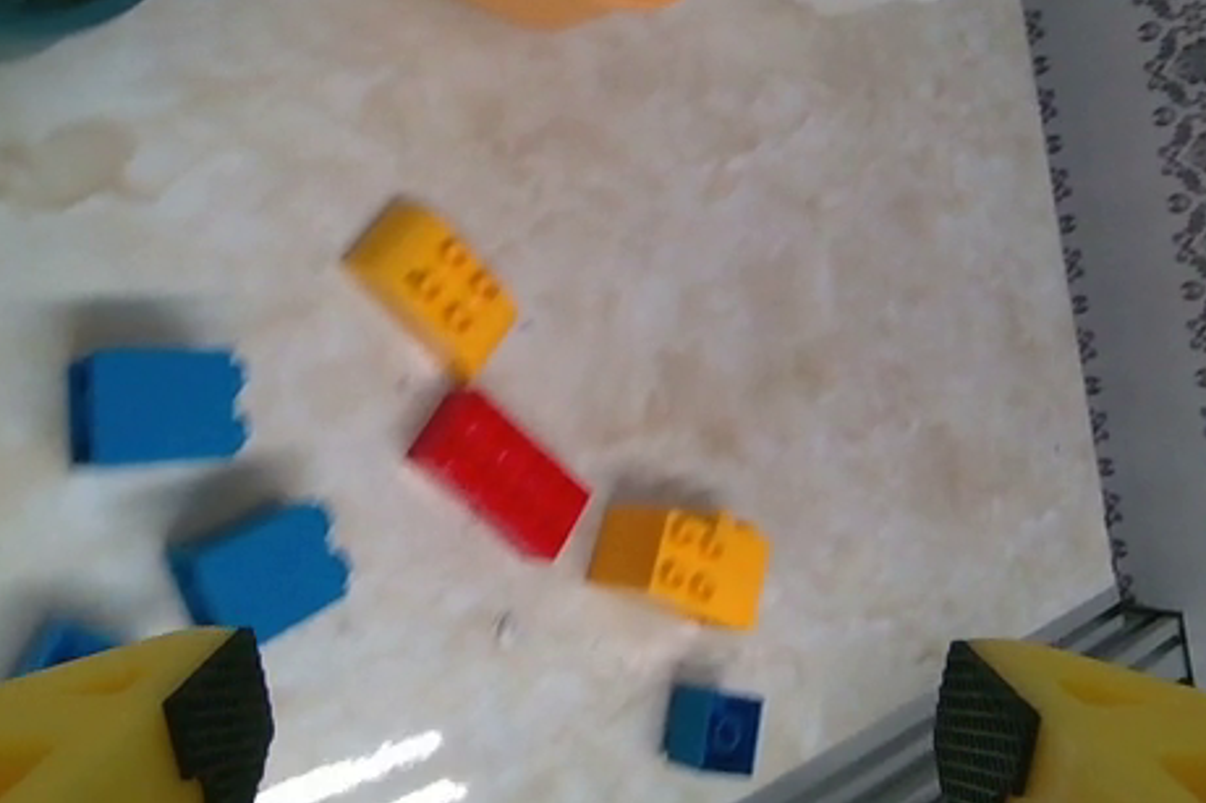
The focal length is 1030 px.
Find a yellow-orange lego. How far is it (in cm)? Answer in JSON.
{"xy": [412, 260], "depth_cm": 35.0}
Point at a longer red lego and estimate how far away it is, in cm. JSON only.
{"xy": [469, 445], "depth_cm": 35.5}
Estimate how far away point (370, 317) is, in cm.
35.8
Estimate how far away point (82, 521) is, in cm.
29.4
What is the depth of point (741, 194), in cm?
48.5
